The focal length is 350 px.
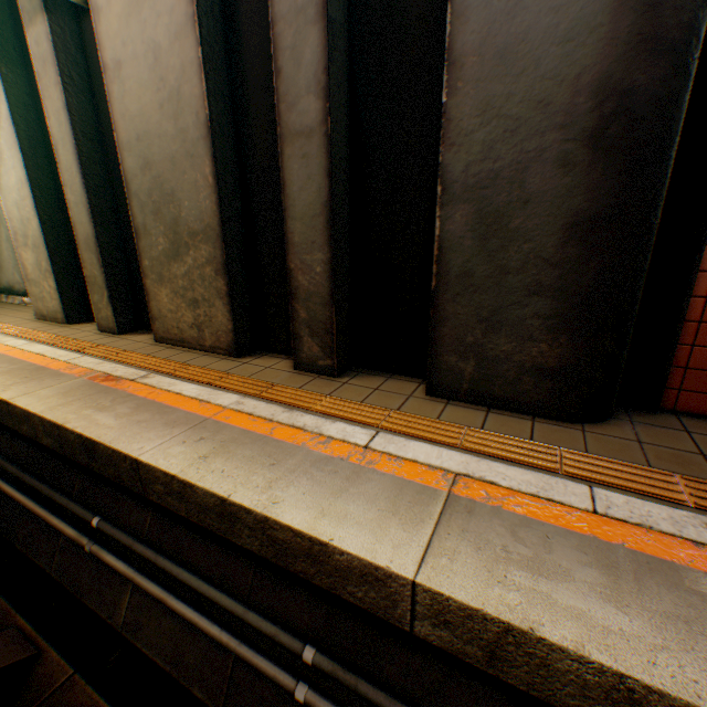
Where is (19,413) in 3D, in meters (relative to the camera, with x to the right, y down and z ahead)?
(-3.13, 0.56, 3.31)

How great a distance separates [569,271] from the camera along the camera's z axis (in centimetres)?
252

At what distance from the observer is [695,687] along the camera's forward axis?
1.18m

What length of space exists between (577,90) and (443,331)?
181cm

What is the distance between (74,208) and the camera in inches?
201

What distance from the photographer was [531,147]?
2416 millimetres

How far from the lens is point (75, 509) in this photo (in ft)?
9.39

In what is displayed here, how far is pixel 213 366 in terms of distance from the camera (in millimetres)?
4141

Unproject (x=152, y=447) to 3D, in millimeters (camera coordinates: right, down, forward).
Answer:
(-1451, 684, 2559)

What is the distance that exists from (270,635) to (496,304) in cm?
266

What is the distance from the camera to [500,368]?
2930 mm

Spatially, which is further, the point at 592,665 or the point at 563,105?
the point at 563,105

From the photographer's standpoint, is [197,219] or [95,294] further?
[95,294]

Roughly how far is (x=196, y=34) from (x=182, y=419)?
3.64 meters

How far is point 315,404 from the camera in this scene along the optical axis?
3139 mm

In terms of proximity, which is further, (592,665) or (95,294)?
(95,294)

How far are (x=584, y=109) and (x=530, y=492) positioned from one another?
2393 millimetres

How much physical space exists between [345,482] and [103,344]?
4654 millimetres

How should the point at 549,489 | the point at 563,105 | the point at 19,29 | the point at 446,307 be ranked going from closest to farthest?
the point at 549,489 < the point at 563,105 < the point at 446,307 < the point at 19,29

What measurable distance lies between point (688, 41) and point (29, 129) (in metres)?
7.82

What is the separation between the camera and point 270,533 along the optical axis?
1967 mm

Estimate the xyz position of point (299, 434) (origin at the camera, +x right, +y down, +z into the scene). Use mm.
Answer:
(-410, 622, 2707)

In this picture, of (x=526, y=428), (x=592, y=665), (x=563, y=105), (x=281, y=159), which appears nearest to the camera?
(x=592, y=665)
